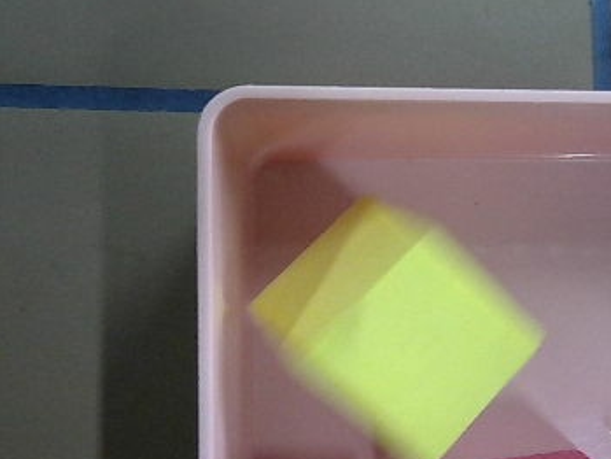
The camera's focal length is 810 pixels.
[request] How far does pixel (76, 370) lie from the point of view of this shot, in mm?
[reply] 345 mm
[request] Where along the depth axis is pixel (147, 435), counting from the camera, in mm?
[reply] 344 mm
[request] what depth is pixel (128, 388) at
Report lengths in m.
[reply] 0.345 m
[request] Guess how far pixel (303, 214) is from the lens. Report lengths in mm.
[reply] 347 mm
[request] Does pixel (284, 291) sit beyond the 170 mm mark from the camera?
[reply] yes
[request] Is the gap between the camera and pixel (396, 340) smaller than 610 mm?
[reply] yes
